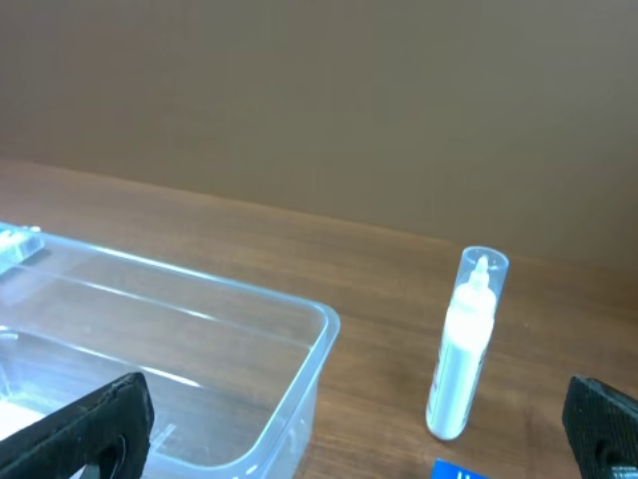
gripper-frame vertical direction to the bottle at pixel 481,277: down
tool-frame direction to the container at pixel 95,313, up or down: down
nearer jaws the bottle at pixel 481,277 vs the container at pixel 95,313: the bottle
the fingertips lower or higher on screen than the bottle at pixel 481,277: lower
